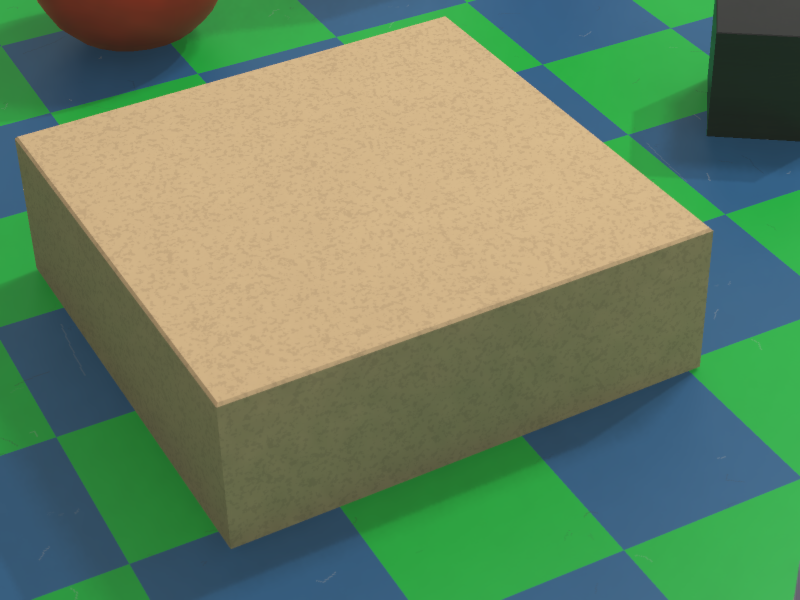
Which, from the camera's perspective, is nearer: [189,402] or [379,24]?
[189,402]

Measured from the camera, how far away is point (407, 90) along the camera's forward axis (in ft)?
1.93

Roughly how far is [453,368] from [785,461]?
10.0 centimetres

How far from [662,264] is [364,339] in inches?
3.67

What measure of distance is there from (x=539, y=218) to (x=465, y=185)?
2.8 centimetres

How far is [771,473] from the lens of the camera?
1.687 ft

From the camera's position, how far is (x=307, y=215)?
0.53m

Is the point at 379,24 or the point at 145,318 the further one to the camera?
the point at 379,24

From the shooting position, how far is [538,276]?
50.5 cm

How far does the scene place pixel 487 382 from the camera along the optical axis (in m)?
0.51

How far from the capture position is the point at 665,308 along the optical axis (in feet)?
1.74

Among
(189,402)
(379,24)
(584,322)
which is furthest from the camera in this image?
(379,24)

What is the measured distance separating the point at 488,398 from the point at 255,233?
0.268 ft

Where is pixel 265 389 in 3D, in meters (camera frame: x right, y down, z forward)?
(-0.034, 0.023, 0.469)

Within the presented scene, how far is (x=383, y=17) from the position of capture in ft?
2.42

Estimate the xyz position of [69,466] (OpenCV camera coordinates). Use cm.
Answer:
(-9.4, 4.7, 52.2)

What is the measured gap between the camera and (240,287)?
503mm

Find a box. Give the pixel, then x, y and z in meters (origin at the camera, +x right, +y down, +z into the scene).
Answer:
(358, 269), at (-0.012, -0.008, 0.509)
